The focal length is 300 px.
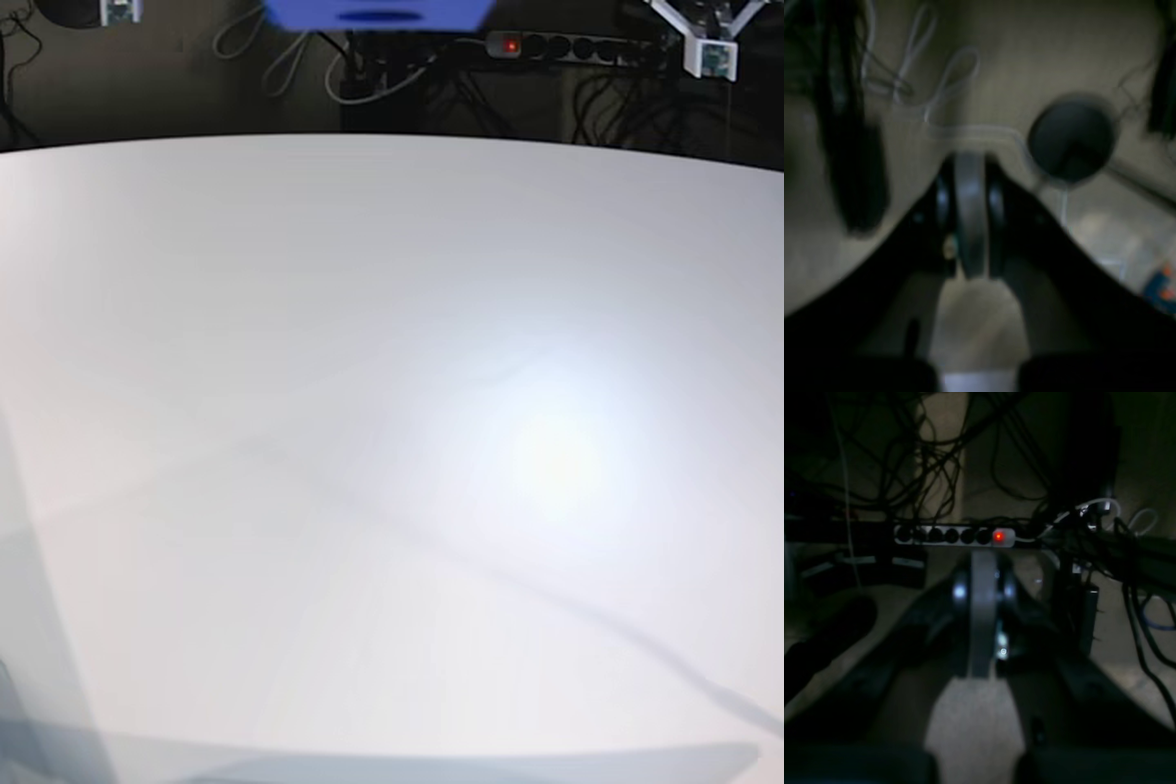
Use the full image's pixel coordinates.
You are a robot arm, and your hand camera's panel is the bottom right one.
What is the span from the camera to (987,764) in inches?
39.55

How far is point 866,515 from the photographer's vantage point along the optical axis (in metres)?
0.826

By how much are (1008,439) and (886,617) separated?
2.032 ft

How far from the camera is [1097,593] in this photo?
79.9 cm

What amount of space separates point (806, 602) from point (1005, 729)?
2.458 feet

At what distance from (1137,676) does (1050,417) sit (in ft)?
2.632

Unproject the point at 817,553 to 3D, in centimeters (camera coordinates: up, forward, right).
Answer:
(9.9, 85.6, -47.3)

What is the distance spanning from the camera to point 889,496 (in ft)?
2.676

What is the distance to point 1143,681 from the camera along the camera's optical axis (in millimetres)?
938

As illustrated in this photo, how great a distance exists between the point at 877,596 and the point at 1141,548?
2.478ft

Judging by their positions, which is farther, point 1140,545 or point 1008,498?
point 1008,498

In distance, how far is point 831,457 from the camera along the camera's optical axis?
786mm

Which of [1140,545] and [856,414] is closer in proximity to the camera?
[1140,545]

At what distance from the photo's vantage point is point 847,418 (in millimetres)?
774

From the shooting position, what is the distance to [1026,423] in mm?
749

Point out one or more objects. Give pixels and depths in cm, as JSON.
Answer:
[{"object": "power strip", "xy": [955, 536], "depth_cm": 76.3}]

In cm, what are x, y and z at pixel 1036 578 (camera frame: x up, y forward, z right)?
(2.7, 86.0, 16.3)
